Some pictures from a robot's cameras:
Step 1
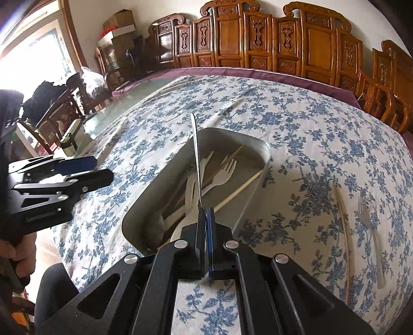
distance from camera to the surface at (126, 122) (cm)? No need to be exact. Around 44 centimeters
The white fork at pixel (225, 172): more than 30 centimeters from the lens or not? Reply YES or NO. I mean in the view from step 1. NO
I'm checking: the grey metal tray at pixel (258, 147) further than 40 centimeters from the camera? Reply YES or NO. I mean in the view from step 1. NO
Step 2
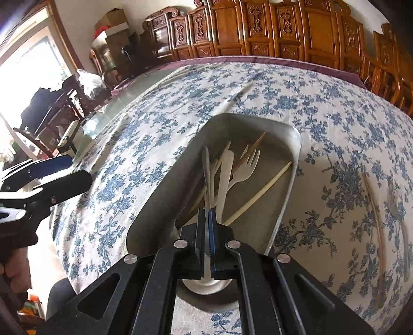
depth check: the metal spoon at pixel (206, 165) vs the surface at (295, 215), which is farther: The metal spoon at pixel (206, 165)
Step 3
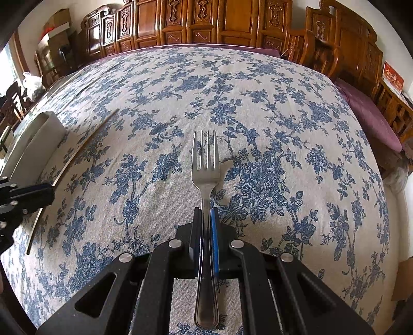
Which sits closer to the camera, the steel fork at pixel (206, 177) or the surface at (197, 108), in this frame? The steel fork at pixel (206, 177)
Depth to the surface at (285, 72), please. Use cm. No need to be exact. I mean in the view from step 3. Around 29 centimeters
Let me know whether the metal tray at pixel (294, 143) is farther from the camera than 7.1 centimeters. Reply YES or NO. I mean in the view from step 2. YES
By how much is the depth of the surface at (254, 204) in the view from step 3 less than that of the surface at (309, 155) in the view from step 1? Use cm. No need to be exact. 12 centimeters
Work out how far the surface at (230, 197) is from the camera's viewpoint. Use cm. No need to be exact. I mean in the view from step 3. Around 14 centimeters
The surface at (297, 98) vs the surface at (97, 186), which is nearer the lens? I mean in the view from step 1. The surface at (97, 186)
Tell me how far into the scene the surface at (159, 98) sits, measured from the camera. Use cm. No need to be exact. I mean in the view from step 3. Around 23 centimeters
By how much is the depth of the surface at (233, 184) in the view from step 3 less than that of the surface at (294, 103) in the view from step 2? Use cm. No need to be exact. 13 centimeters
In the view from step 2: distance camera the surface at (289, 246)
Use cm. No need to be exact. Around 14 centimeters
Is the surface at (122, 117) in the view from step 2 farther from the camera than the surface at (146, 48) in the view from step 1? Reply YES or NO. NO
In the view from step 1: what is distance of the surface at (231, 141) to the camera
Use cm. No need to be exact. Around 25 centimeters
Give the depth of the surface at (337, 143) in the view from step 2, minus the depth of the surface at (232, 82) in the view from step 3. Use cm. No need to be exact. -5 centimeters
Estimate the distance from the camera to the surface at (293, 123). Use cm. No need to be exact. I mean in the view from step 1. Around 32 centimeters
